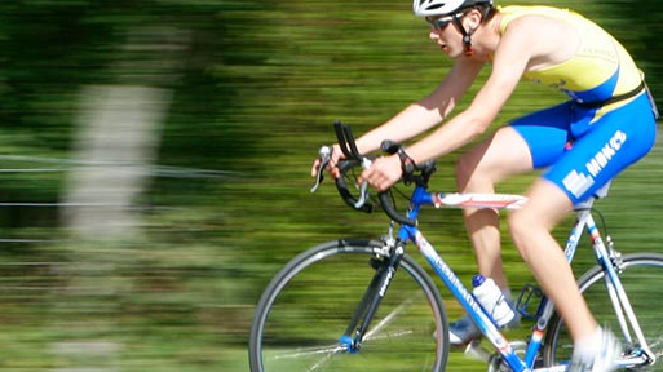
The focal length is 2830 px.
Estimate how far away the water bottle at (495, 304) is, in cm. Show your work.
Edge pixels: (475, 275), (513, 324)
Physical size ≈ 21.4 cm
Apparent size = √((513 - 475)² + (324 - 275)²) = 62 px
Depth = focal length · physical size / apparent size = 2830 · 21.4 / 62 = 976.8 cm
